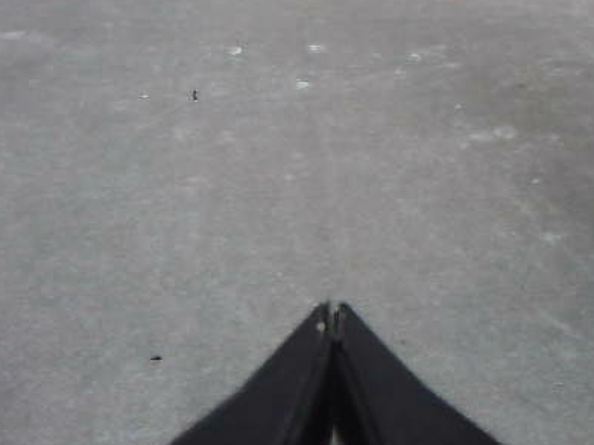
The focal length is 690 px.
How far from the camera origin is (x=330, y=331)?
0.118 m

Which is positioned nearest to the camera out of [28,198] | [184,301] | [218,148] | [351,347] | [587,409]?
[351,347]

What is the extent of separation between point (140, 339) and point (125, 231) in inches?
3.08

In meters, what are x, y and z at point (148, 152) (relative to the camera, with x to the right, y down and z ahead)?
(-0.089, -0.042, 0.416)

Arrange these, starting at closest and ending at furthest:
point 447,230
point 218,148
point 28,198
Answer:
point 447,230, point 28,198, point 218,148

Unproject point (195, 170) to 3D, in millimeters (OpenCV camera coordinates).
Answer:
(-58, -30, 399)

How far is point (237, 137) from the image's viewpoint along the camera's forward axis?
0.431 meters

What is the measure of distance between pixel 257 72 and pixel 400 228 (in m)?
0.214

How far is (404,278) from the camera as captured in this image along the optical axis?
0.319m

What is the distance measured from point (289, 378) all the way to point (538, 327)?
0.718 ft

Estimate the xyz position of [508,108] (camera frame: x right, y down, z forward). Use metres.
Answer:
(0.142, -0.077, 0.456)

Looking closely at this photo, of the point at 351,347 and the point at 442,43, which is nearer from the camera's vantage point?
the point at 351,347

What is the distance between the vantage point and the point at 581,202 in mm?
365

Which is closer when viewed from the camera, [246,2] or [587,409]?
[587,409]

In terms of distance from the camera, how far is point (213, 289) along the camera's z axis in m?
0.316

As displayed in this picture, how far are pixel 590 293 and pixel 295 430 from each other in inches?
10.07

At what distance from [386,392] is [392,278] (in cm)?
22.6

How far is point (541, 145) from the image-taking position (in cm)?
41.7

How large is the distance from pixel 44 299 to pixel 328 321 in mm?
223

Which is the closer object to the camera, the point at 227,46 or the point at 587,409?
the point at 587,409

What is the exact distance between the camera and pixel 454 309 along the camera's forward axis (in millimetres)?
302

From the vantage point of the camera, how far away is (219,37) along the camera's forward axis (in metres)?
0.570

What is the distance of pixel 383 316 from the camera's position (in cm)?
29.9
